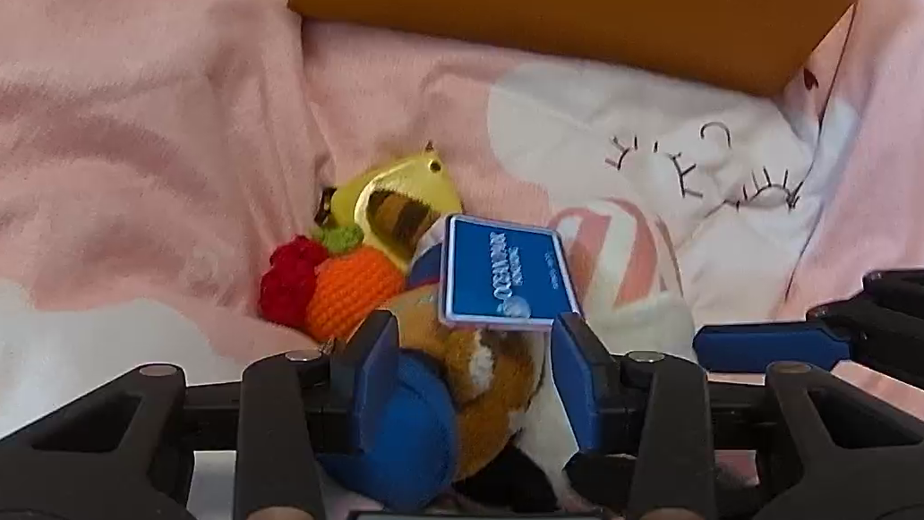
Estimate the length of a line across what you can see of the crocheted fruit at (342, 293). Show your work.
Physical span ≈ 3.9 cm
Opposite edges: (307, 322), (387, 257)
Apparent span = √((387 - 307)² + (322 - 257)²) = 103 px
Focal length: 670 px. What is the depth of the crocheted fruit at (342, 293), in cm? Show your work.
Distance = focal length · physical span / apparent span = 670 · 3.9 / 103 = 25.4 cm
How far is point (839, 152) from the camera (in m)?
0.344
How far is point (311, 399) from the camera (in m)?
0.099
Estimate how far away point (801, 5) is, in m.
0.330
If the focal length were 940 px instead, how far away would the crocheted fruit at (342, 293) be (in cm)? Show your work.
Distance = focal length · physical span / apparent span = 940 · 3.9 / 103 = 35.6 cm
